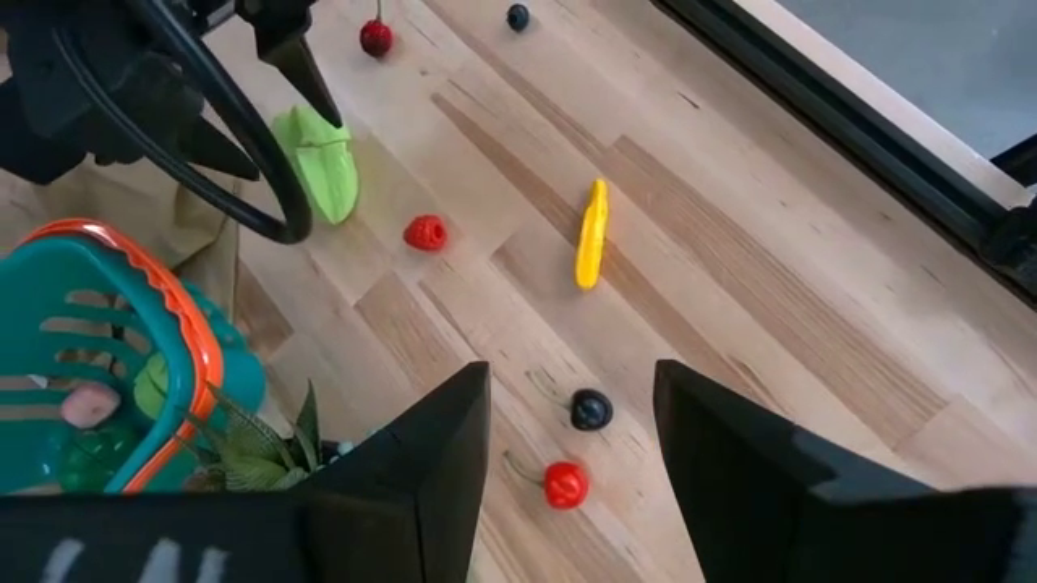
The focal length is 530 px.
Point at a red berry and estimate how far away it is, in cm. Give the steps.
Position in the image: (426, 229)
Opposite edges: (404, 233), (446, 233)
Size in pixels = 446 - 404 = 42 px
Actual size: about 2.6 cm
Depth = focal length * actual size / size in pixels = 530 * 2.6 / 42 = 32.8 cm
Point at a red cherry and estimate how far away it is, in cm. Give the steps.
Position in the image: (567, 485)
Opposite edges: (566, 462), (566, 509)
Size in pixels = 509 - 462 = 47 px
Actual size: about 2.5 cm
Depth = focal length * actual size / size in pixels = 530 * 2.5 / 47 = 28.2 cm
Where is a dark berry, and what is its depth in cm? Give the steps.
Position in the image: (592, 405)
Opposite edges: (571, 409), (611, 409)
Size in pixels = 611 - 571 = 40 px
Actual size: about 2.2 cm
Depth = focal length * actual size / size in pixels = 530 * 2.2 / 40 = 29.1 cm
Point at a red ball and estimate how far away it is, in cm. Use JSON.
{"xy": [376, 33], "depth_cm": 35.4}
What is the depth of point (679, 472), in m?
0.09
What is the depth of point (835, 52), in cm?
29.3
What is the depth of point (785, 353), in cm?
28.5
